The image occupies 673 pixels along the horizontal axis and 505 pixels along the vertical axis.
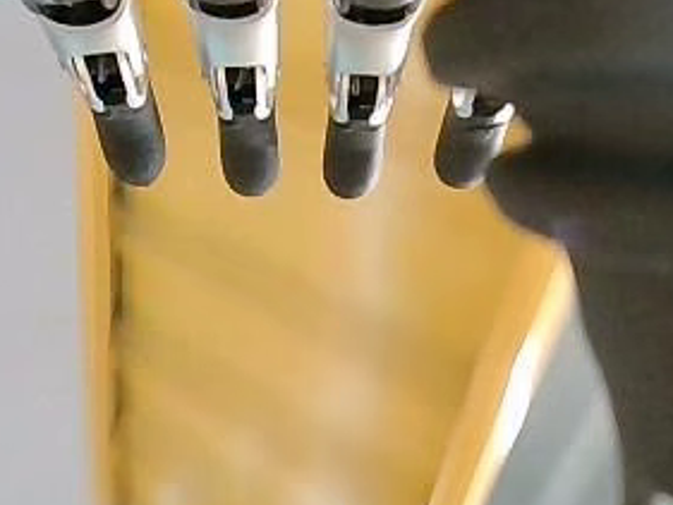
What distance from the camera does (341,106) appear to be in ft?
0.530

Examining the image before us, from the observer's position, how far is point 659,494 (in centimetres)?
7.6

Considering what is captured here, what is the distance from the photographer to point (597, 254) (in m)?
0.066

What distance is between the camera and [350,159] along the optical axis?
199 millimetres

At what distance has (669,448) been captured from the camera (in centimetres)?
7.3

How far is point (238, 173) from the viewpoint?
19.5cm
